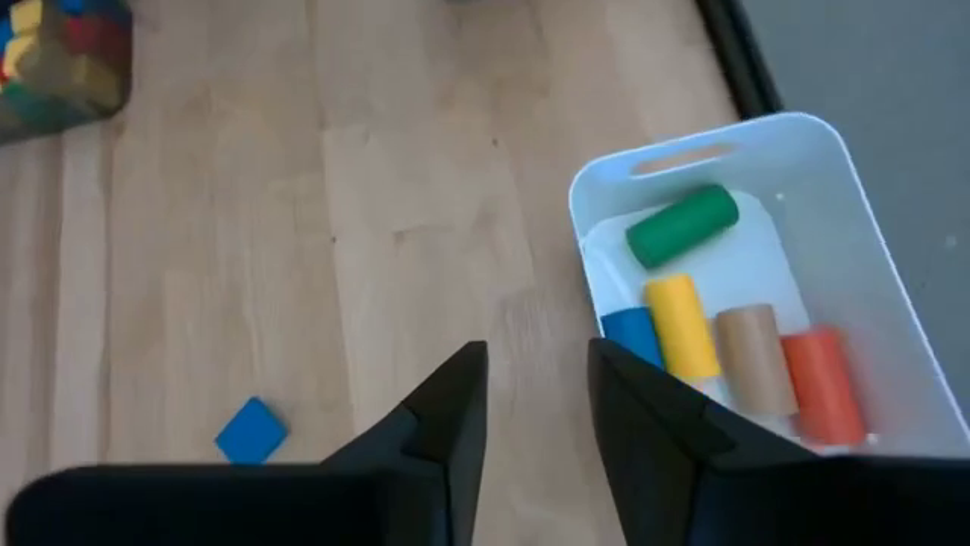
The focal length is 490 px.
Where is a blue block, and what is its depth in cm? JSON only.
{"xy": [250, 437], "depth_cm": 31.6}
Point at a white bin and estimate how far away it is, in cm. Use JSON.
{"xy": [816, 270], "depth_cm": 28.1}
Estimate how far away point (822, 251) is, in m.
0.272
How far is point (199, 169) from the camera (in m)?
0.398
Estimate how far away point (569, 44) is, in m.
0.371
